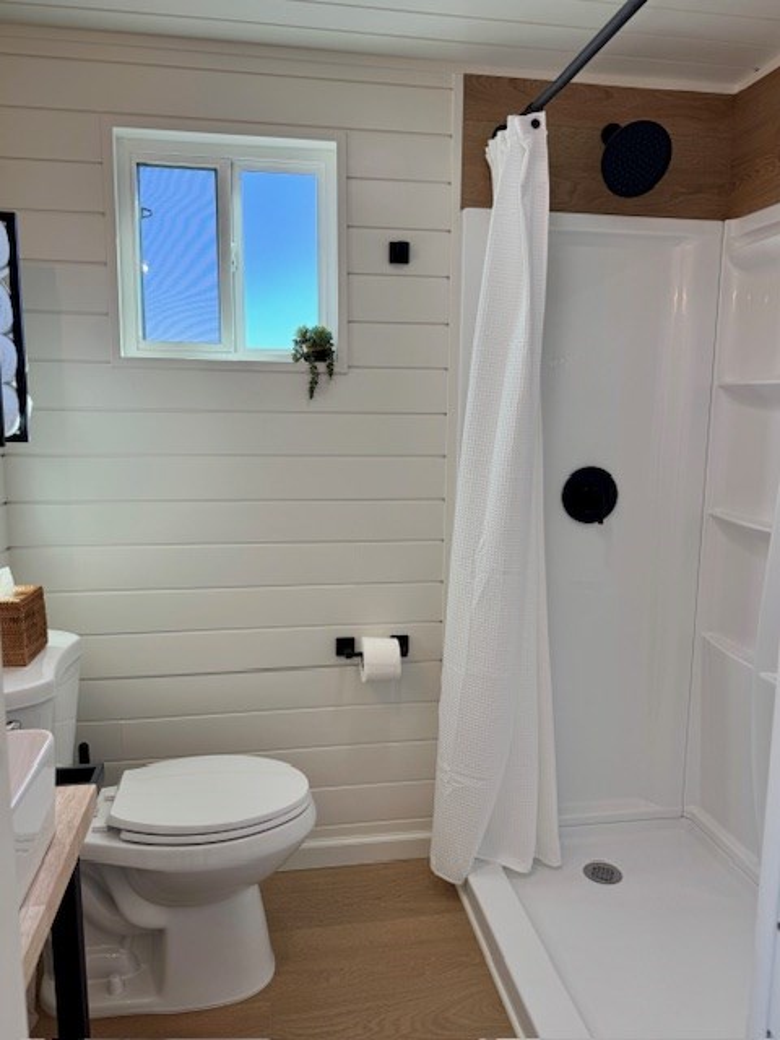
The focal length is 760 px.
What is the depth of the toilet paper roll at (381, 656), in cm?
225.2
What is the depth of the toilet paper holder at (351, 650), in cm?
233.0
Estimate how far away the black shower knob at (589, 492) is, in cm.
238.9
